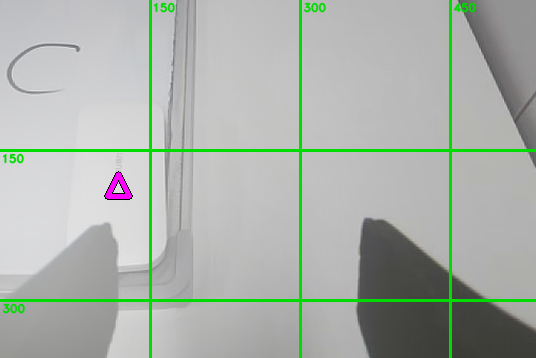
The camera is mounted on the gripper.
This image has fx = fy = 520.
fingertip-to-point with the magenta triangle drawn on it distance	22.5 centimetres
